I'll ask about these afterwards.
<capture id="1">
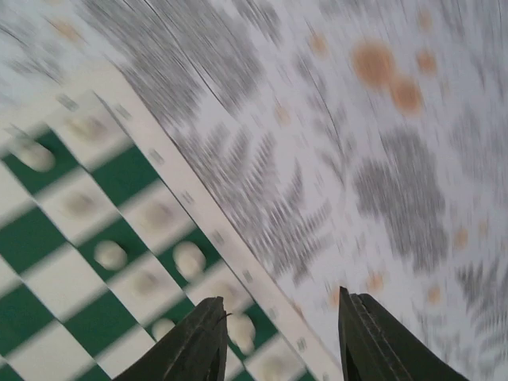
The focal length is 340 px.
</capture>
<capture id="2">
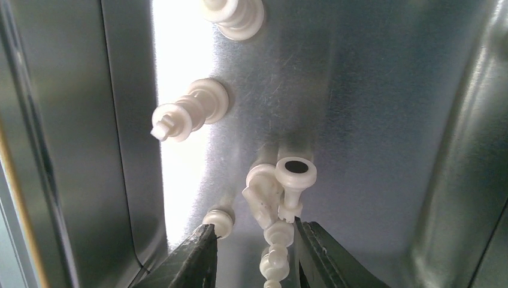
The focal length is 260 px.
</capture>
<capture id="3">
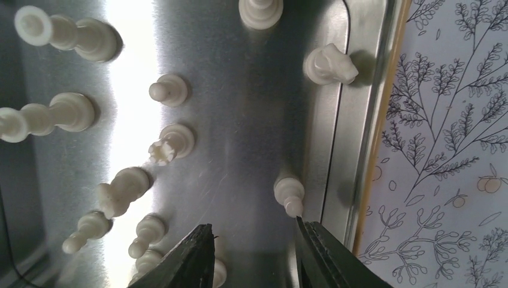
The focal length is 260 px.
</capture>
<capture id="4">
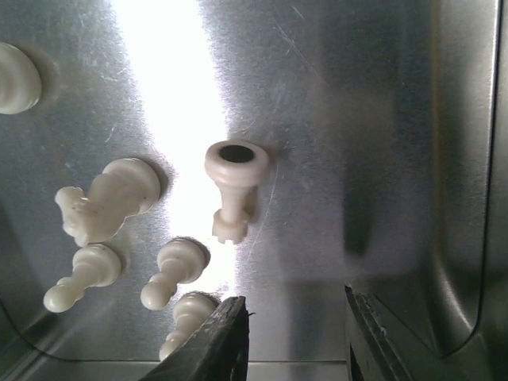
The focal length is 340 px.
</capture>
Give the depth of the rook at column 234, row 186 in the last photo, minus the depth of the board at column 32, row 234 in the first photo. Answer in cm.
-12.8 centimetres
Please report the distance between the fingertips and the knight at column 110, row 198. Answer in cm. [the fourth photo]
6.2 centimetres
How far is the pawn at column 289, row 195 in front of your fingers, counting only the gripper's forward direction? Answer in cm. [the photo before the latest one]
3.6 centimetres
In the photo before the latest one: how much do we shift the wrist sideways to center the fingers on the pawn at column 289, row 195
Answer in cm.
right by 1.5 centimetres
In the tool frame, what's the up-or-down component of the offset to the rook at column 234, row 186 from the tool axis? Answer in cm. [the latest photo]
up by 3.2 centimetres
